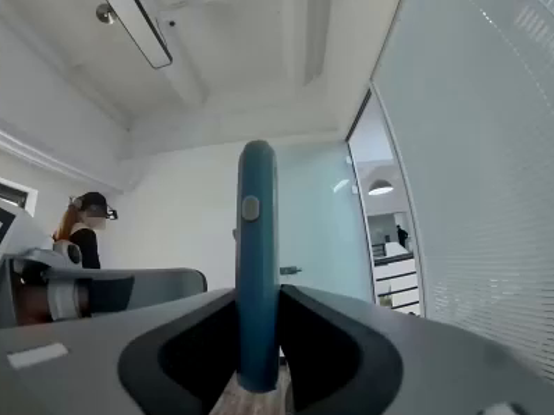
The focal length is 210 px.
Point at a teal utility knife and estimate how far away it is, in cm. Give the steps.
Location: (256, 252)
Opposite edges: (235, 266), (277, 266)
Apparent size = 277 - 235 = 42 px
Actual size ≈ 1.8 cm
Depth = focal length · actual size / apparent size = 210 · 1.8 / 42 = 9.0 cm
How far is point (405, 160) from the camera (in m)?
1.208
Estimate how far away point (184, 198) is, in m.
2.430
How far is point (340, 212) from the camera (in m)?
2.187
